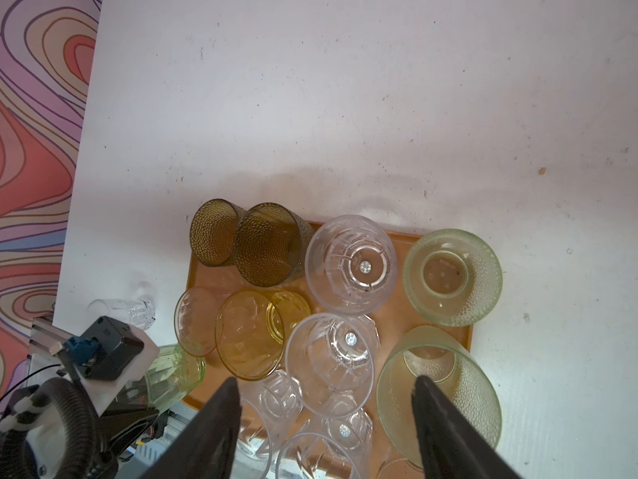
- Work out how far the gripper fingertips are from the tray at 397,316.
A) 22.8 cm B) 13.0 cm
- A)
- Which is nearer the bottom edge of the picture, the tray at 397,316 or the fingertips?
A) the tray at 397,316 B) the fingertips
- B)
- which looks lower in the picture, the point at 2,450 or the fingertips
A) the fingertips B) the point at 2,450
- B)
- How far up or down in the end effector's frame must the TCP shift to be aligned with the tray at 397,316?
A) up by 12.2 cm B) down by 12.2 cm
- B)
